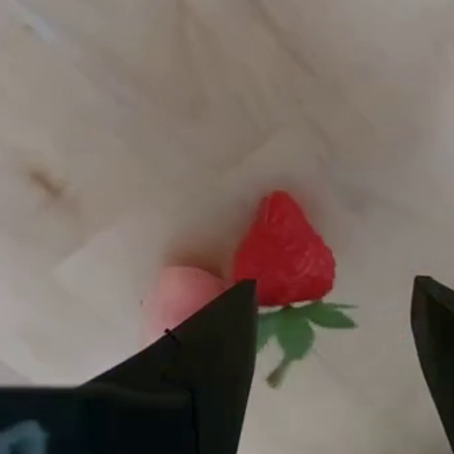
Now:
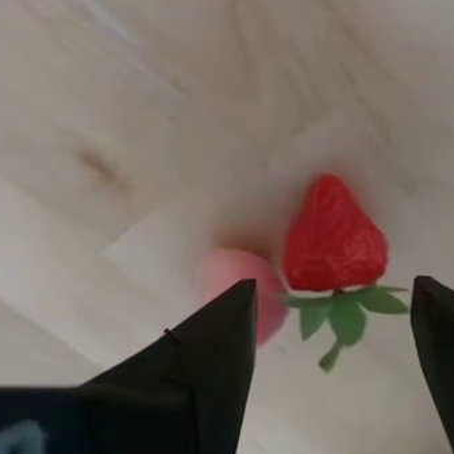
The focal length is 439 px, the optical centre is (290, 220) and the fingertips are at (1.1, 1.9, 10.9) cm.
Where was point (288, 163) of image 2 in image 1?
[236, 178]
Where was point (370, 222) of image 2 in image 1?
[319, 238]
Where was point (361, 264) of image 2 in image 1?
[310, 279]
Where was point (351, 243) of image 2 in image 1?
[301, 260]
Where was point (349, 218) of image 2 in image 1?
[298, 234]
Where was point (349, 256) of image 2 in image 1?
[298, 271]
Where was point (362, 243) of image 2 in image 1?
[311, 260]
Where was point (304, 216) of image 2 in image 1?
[255, 233]
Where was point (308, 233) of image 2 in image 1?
[259, 249]
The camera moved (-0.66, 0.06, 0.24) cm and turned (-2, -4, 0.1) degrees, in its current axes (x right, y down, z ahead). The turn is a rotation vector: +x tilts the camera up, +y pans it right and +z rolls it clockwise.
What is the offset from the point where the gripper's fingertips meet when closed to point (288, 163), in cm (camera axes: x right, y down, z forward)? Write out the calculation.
Same point in image 1: (236, 178)
Lens distortion: small, but the point shifts too little to triangulate reliably
Depth by eye ≈ 13.9 cm
Right of the camera = (x - centre x) · depth / focal length = (288 - 290) · 13.9 / 439 = -0.1 cm
Down from the camera = (y - centre y) · depth / focal length = (163 - 220) · 13.9 / 439 = -1.8 cm
Offset = (right, down, depth) - fingertips = (-0.1, -1.8, 13.9) - (1.1, 1.9, 10.9) = (-1.2, -3.7, 3.0) cm
If I closed now, would that point be between the fingertips? no
